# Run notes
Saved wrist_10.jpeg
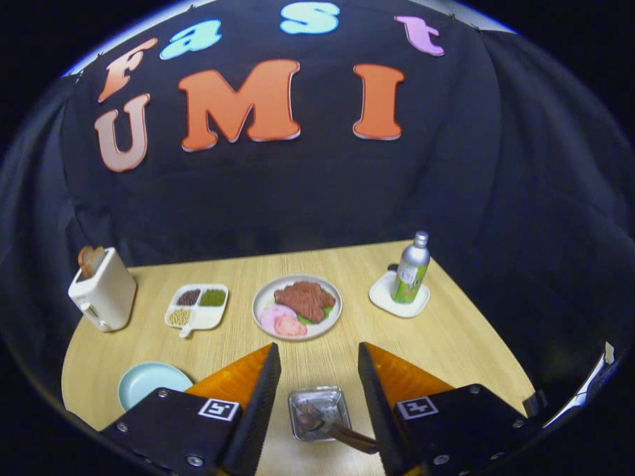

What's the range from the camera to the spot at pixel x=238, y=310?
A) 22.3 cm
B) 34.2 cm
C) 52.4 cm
C
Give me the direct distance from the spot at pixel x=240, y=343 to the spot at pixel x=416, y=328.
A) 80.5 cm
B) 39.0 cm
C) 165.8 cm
B
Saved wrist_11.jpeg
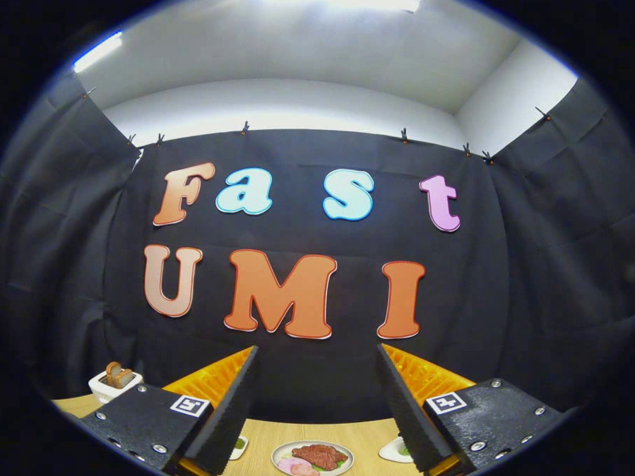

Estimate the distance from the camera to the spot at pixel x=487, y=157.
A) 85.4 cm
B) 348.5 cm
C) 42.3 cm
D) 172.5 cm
A
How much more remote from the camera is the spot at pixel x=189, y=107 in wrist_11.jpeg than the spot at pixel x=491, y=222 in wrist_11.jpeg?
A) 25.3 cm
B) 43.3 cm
B
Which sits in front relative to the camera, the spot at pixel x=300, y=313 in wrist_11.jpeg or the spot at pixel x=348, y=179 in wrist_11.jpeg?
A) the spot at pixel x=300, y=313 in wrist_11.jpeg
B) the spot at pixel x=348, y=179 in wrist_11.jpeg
A
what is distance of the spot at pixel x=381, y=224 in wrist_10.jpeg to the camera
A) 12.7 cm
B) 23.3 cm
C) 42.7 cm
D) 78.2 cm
D
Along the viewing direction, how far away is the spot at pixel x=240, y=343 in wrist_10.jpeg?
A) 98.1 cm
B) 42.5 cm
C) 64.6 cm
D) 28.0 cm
B
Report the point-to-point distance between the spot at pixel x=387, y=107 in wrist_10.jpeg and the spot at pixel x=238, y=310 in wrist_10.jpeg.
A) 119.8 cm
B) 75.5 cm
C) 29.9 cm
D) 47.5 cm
B
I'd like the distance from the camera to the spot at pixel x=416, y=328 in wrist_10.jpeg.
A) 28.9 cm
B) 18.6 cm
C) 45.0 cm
C
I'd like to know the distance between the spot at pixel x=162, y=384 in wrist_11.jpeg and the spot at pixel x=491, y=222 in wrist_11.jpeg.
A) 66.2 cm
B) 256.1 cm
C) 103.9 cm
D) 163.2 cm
D
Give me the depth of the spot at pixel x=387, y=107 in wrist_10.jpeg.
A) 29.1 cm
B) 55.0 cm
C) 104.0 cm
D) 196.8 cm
B
